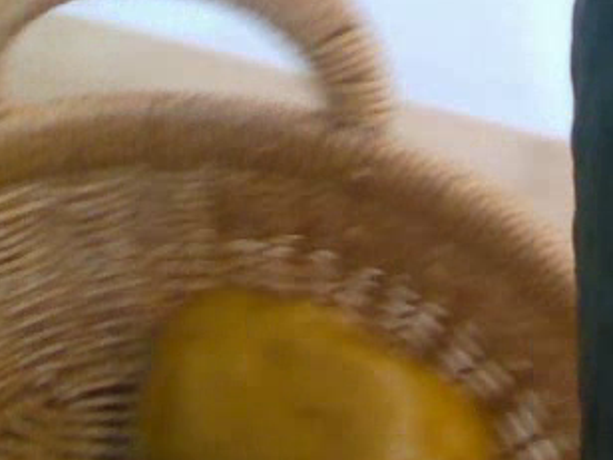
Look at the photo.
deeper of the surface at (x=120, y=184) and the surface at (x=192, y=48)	The surface at (x=192, y=48).
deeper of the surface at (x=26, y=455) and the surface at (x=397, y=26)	The surface at (x=397, y=26).
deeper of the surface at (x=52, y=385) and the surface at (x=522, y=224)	The surface at (x=52, y=385).
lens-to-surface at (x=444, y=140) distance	39 cm.
